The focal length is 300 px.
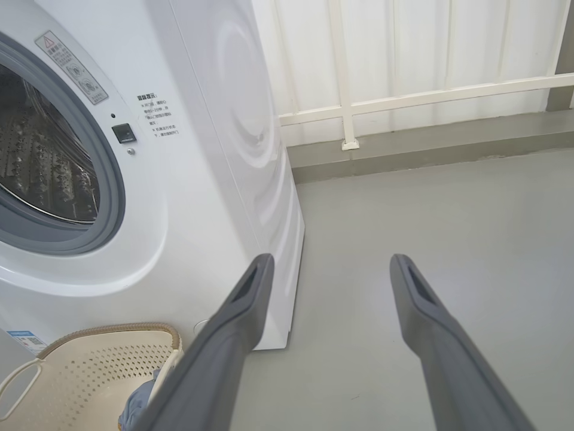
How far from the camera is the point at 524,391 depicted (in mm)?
411

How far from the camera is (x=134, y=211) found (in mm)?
441

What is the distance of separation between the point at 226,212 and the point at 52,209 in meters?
0.369

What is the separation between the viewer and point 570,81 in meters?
0.918

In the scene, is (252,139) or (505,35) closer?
(252,139)

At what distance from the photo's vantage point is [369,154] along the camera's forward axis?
1115mm

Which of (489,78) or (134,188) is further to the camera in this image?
(489,78)

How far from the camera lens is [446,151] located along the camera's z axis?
1.032 meters

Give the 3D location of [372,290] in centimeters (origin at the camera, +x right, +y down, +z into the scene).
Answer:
(19.8, 17.5, 66.3)

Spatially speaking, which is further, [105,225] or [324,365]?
[324,365]

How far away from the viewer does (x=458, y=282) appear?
0.618 m

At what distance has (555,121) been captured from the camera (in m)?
1.000

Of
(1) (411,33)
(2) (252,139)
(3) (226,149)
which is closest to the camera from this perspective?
(3) (226,149)

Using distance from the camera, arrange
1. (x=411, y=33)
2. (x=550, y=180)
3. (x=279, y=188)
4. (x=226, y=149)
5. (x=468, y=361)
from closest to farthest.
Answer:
1. (x=468, y=361)
2. (x=226, y=149)
3. (x=279, y=188)
4. (x=550, y=180)
5. (x=411, y=33)

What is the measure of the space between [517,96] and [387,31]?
0.624m

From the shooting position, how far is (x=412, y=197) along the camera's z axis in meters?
0.946

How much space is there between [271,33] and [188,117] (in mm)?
881

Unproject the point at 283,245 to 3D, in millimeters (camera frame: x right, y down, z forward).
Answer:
(-7, 65, 639)

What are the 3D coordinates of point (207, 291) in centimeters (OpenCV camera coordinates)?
(-12.9, 12.5, 49.7)

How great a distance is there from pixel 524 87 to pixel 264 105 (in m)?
1.027

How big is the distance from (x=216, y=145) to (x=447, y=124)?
1172 mm

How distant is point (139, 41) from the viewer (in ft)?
0.981

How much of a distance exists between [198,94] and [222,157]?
0.079 metres
